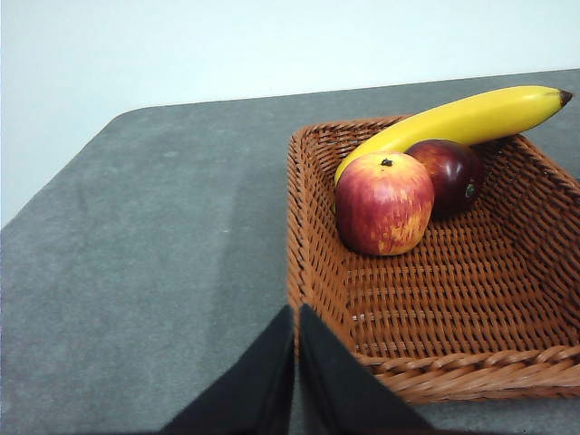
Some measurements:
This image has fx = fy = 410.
> What's the distance to the wicker basket located at 436,316 from the camera position?
A: 20 in
B: 5 in
C: 3 in
D: 10 in
D
> How far is the banana located at 452,123 from me, looking through this camera?
A: 7 in
B: 14 in
C: 4 in
D: 25 in
B
> Please report the distance between the lens and the red apple located at 383,201.
A: 7 in
B: 11 in
C: 3 in
D: 5 in
B
> Compute the depth of the spot at pixel 69,174 in camera coordinates.
A: 11 in
B: 20 in
B
